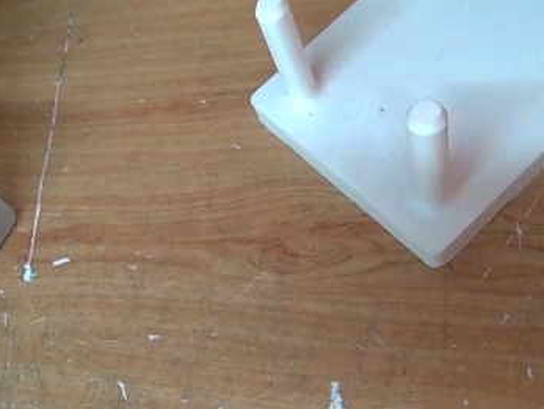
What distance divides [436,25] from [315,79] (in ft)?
0.198

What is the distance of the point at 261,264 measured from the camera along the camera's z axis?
273mm

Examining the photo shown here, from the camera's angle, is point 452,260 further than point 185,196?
No

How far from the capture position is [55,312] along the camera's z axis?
11.42 inches

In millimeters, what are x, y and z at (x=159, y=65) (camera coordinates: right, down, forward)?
(-63, -78, 343)

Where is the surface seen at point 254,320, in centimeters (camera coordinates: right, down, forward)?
(-0.8, 5.0, 26.2)

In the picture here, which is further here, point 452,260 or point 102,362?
point 102,362

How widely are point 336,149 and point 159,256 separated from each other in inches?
3.82

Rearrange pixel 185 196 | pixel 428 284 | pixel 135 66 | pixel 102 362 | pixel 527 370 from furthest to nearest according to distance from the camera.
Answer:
pixel 135 66, pixel 185 196, pixel 102 362, pixel 428 284, pixel 527 370

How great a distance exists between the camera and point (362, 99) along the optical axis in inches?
11.00

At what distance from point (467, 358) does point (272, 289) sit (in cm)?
8.6

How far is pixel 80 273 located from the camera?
0.296m

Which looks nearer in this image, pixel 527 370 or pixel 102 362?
pixel 527 370

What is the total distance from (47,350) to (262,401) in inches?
4.29

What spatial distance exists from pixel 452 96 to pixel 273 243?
0.333 feet

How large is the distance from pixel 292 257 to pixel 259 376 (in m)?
0.054

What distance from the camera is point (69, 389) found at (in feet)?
0.886

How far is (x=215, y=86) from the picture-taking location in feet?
1.066

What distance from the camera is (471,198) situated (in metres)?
0.245

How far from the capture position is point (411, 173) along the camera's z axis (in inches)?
9.15

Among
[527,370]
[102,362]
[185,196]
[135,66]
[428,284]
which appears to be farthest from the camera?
[135,66]

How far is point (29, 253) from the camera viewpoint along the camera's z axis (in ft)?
1.018

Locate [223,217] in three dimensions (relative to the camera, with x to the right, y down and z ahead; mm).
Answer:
(-23, 6, 289)
